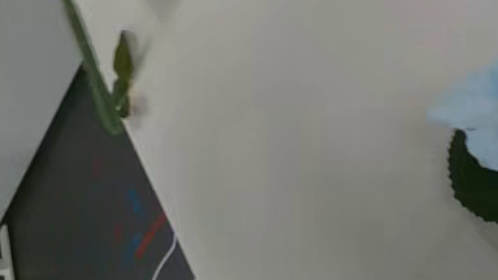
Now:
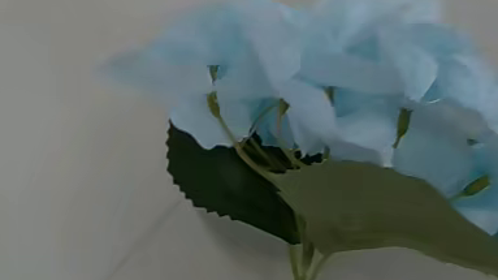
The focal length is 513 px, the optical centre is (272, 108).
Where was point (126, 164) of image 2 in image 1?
[408, 201]
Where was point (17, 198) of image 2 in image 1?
[315, 235]
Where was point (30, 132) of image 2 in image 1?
[320, 183]
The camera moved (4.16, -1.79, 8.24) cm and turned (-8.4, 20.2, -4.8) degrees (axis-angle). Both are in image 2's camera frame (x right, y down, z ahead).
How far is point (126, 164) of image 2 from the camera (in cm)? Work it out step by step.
In image 1: (408, 201)
Lens distortion: small
With the camera's turn undone = (408, 201) rotated by (8.4, -20.2, 4.8) degrees = (218, 126)
Disparity in x = 218 - 126 = 92 px
Pixels from centre = 218 - 272 = -54 px
Depth = (focal length * move right - pixels from centre * move ahead) / disparity = (513 * 4.16 - (-54) * 8.24) / 92 = (2134.08 - (-444.96)) / 92 = 2579.04 / 92 = 28.0 cm
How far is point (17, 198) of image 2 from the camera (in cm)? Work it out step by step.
In image 1: (315, 235)
Lens distortion: small
With the camera's turn undone = (315, 235) rotated by (8.4, -20.2, 4.8) degrees = (124, 155)
Disparity in x = 124 - 17 = 107 px
Pixels from centre = 124 - 272 = -148 px
Depth = (focal length * move right - pixels from centre * move ahead) / disparity = (513 * 4.16 - (-148) * 8.24) / 107 = (2134.08 - (-1219.52)) / 107 = 3353.6 / 107 = 31.3 cm
